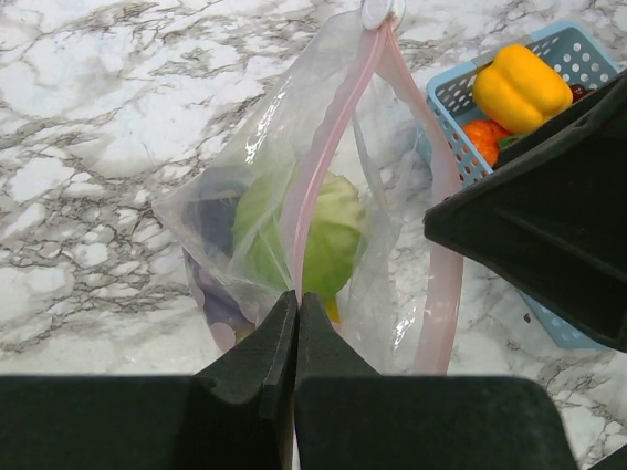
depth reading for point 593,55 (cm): 45.6
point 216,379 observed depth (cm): 7.5
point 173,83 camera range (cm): 47.4
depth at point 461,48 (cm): 54.2
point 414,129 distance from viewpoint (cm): 48.7
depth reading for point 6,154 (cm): 42.4
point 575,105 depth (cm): 17.2
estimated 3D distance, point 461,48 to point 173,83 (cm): 35.1
